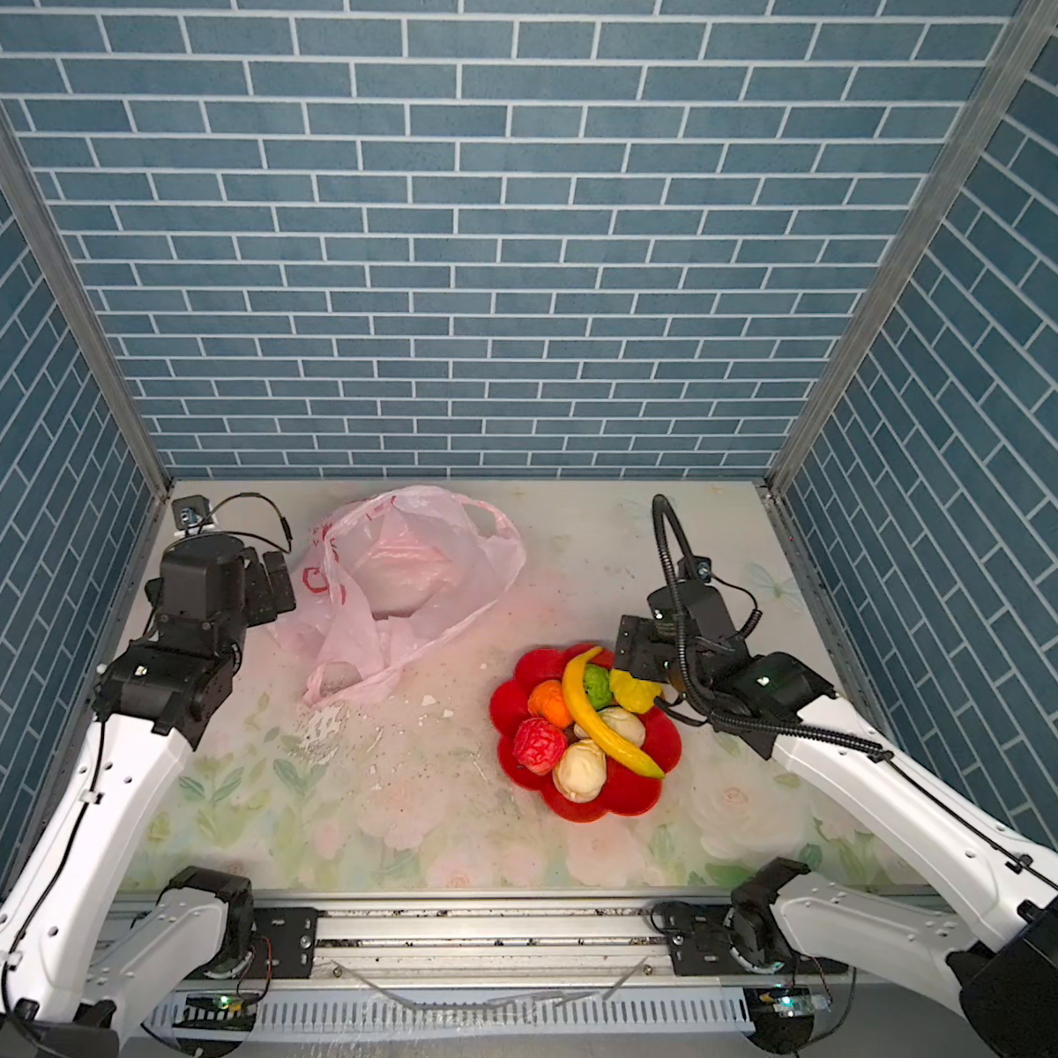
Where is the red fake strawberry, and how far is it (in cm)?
(538, 742), 83.3 cm
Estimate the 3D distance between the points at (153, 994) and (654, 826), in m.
0.598
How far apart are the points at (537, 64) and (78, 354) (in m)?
0.770
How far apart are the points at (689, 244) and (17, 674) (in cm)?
108.7
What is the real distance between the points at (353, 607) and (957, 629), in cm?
79.5
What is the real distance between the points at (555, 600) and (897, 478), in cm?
53.4
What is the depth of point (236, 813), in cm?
85.1
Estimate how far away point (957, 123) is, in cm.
80.6
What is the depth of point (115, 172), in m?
0.846
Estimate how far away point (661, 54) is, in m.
0.745
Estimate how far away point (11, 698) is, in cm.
84.2
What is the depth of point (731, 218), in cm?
89.3
